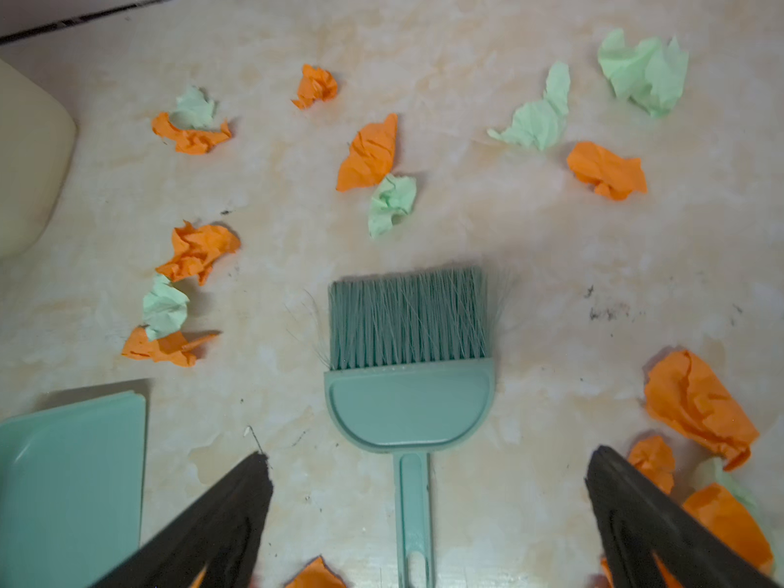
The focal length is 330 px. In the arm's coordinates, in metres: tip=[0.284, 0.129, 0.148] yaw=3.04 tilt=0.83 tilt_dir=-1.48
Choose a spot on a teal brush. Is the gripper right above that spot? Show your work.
Teal brush: pixel (410, 376)
Going straight down, the gripper lands at: (464, 432)
Gap right in the picture ≈ -0.036 m
Gap up in the picture ≈ 0.034 m
Picture right, in the arm's axes = (cos(yaw), sin(yaw)) = (cos(3.04), sin(3.04)) = (-0.995, 0.101)
Picture up, in the arm's axes = (-sin(yaw), cos(yaw)) = (-0.101, -0.995)
Move = gap right × picture right + gap up × picture up = -0.036 × (-0.995, 0.101) + 0.034 × (-0.101, -0.995) = (0.032, -0.037) m
Goal = tip + move = (0.284, 0.129) + (0.032, -0.037) = (0.316, 0.092) m
Distance to move = √(0.032² + (-0.037)²) = 0.049 m
Lined up (within 0.02 m)? 0.049 ≥ 0.02, so no
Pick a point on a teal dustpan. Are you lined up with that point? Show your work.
Teal dustpan: pixel (58, 464)
Going straight down, the gripper lands at: (464, 432)
Gap right in the picture ≈ -0.323 m
Gap up in the picture ≈ -0.025 m
Picture right, in the arm's axes = (cos(yaw), sin(yaw)) = (cos(3.04), sin(3.04)) = (-0.995, 0.101)
Picture up, in the arm's axes = (-sin(yaw), cos(yaw)) = (-0.101, -0.995)
Move = gap right × picture right + gap up × picture up = -0.323 × (-0.995, 0.101) + (-0.025) × (-0.101, -0.995) = (0.324, -0.008) m
Goal = tip + move = (0.284, 0.129) + (0.324, -0.008) = (0.608, 0.121) m
Distance to move = √(0.324² + (-0.008)²) = 0.324 m
Lined up (within 0.02 m)? 0.324 ≥ 0.02, so no
